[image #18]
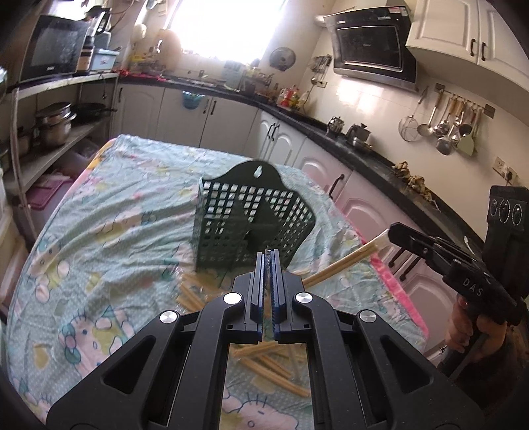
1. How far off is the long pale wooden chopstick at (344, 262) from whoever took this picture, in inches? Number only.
6.7
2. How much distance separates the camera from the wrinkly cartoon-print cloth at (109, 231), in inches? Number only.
10.6
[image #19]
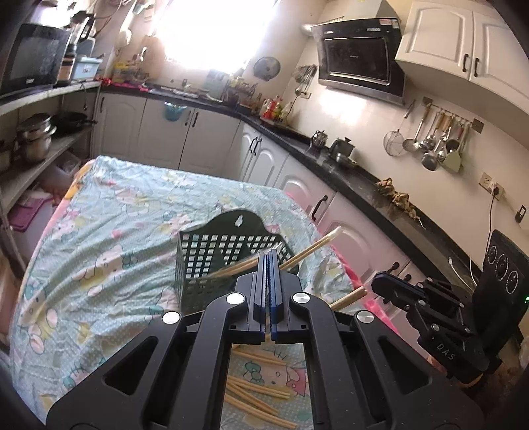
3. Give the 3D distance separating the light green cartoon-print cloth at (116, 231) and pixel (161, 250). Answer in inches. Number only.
4.3
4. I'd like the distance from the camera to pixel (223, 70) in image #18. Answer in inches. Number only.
68.6
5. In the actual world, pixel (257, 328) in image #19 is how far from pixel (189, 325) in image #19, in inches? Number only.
1.1
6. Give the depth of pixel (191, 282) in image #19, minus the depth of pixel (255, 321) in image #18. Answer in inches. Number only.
6.1
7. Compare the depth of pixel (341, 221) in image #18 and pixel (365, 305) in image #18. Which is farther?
pixel (341, 221) in image #18
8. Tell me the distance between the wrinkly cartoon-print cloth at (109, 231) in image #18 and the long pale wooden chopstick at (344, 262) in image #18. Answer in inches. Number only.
13.7
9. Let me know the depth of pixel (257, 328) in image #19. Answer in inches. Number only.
2.6
